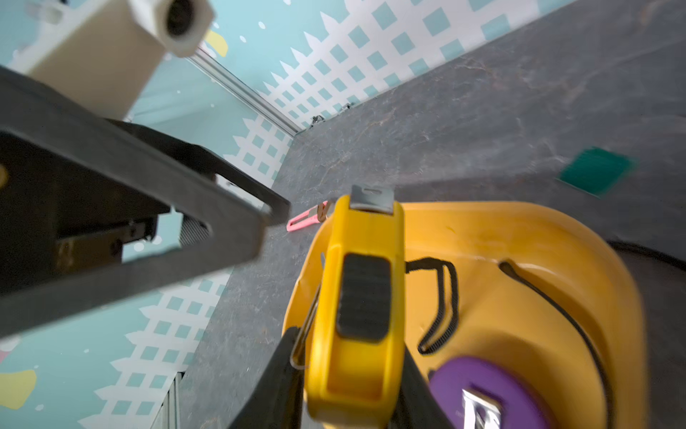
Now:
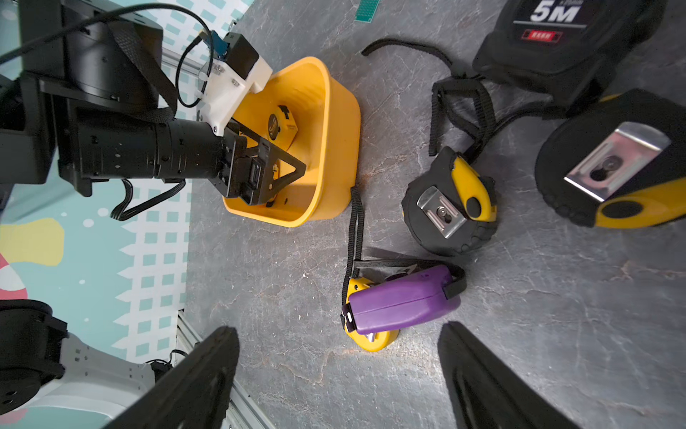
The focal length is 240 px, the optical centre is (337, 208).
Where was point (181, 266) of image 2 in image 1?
[202, 320]
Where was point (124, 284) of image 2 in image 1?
[139, 321]
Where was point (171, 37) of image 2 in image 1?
[284, 101]
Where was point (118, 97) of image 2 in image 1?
moved
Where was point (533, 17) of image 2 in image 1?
out of view
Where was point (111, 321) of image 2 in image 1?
[107, 360]
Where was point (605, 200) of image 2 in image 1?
out of view
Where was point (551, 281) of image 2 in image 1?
out of view
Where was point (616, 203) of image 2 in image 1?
out of view
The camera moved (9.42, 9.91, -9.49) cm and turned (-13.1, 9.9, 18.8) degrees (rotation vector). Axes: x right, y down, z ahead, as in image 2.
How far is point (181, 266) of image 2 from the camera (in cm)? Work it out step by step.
Match in image 1: (202, 320)
Lens distortion: small, but non-square pixels can throw off triangulation
Depth by eye ≈ 77.1 cm
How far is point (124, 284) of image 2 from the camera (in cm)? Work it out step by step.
Match in image 1: (139, 321)
Lens distortion: small
Without the rotation = (139, 321) rotated by (13.1, -9.9, -18.8) degrees = (131, 336)
Shift in y = 336 − 284 = 52 px
Pixels from centre = 336 − 208 = 128 px
Depth = (focal length × move down − pixels from centre × move ahead) ÷ shift = (240 × 9.91 − 128 × (-9.49)) ÷ 52 = (2378.4 − (-1214.72)) ÷ 52 = 3593.12 ÷ 52 = 69.1 cm
